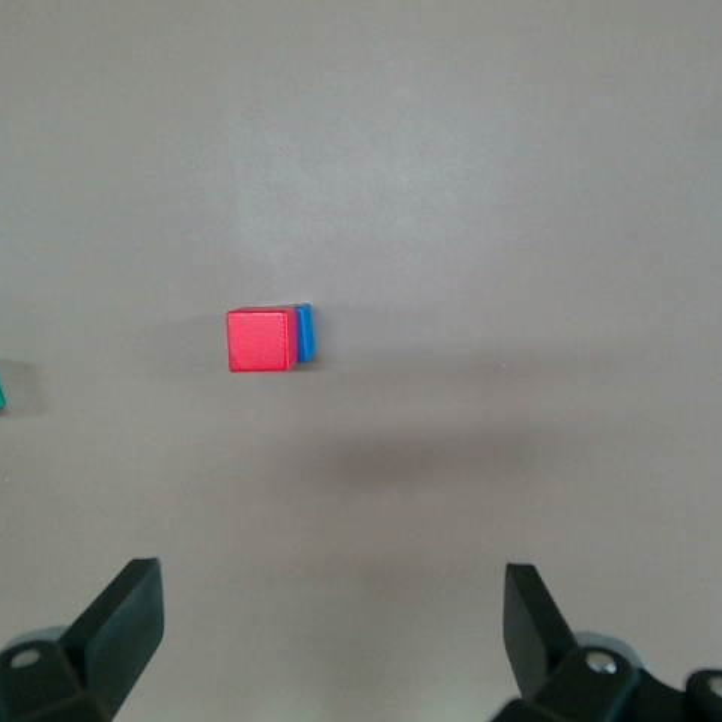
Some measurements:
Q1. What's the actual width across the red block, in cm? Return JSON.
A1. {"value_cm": 5.5}

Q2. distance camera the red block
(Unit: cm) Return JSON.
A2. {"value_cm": 46.7}

